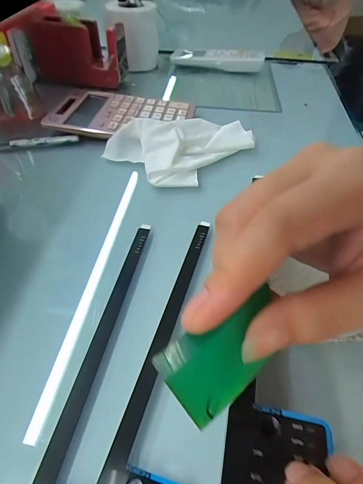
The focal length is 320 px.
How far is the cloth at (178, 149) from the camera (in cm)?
36.3
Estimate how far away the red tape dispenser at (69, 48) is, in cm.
49.6
